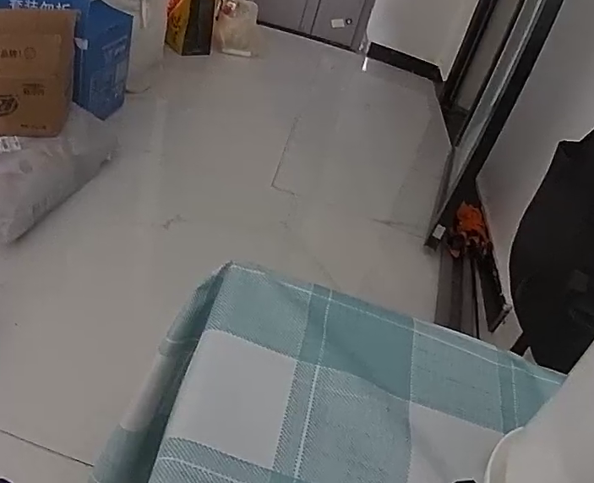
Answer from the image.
- Is the surface at (x=257, y=216) nearer to the point the photo was taken from than the surface at (x=246, y=310)?
- No
- Is the surface at (x=347, y=380) nearer to the point the photo was taken from than the surface at (x=584, y=435)?
- No
- Is the surface at (x=269, y=176) nearer to the point the photo was taken from than the surface at (x=247, y=277)?
- No
- What is the distance between the camera and the surface at (x=444, y=271)?
- It's 111.6 centimeters away.
